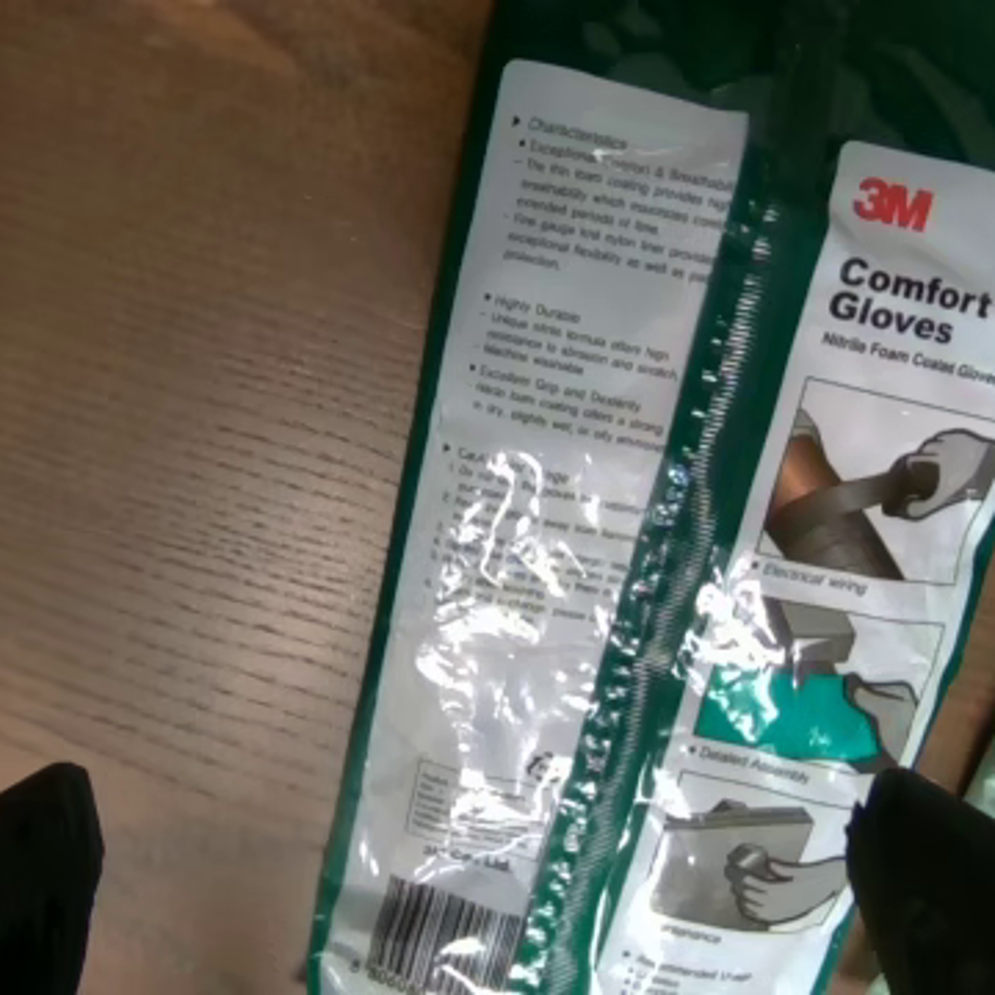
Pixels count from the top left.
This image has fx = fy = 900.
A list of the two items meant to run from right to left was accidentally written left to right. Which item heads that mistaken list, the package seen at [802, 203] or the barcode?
the barcode
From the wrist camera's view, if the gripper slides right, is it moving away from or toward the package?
toward
